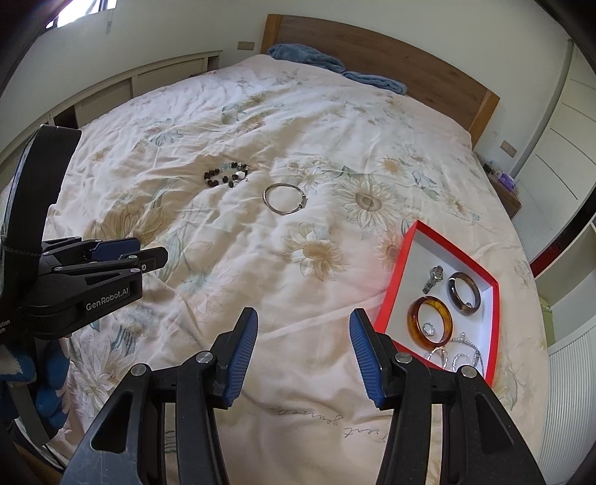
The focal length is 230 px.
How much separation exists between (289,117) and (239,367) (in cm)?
60.8

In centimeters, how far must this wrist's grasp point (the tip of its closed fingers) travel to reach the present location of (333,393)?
12.8

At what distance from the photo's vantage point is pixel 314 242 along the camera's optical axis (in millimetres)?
310

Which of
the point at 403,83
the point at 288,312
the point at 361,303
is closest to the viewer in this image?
the point at 288,312

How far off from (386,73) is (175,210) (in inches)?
66.61

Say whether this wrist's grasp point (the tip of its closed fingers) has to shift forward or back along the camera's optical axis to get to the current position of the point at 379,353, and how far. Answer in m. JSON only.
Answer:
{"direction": "back", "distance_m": 0.049}

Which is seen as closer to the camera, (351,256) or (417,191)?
(351,256)

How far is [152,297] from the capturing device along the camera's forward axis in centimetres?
21.8

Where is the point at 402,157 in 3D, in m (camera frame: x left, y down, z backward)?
(-0.282, -0.273, -0.568)

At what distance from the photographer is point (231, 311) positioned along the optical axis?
0.23 meters

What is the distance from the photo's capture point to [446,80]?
1.04 meters

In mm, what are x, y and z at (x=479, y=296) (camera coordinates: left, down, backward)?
(-300, 72, -301)

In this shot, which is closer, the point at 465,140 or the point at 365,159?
the point at 365,159

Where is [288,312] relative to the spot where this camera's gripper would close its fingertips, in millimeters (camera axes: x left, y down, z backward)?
(18, 29, -121)

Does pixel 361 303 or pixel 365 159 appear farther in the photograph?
pixel 365 159

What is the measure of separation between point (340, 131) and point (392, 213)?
335 millimetres

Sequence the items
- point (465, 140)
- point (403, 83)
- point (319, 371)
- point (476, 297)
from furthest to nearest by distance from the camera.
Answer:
1. point (403, 83)
2. point (465, 140)
3. point (476, 297)
4. point (319, 371)

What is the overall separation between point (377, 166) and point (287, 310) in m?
0.40

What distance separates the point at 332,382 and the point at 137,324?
22.0 cm

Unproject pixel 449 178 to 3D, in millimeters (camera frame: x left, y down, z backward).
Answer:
(-454, -235, -582)

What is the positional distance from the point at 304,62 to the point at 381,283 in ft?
4.67

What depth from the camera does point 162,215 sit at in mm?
284

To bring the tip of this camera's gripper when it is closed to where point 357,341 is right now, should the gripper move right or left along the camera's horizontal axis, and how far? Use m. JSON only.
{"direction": "right", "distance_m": 0.025}

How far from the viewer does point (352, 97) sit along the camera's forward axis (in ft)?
2.90

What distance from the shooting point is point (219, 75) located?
0.89 meters

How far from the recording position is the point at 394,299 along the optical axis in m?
0.23

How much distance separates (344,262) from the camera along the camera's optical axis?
1.000 ft
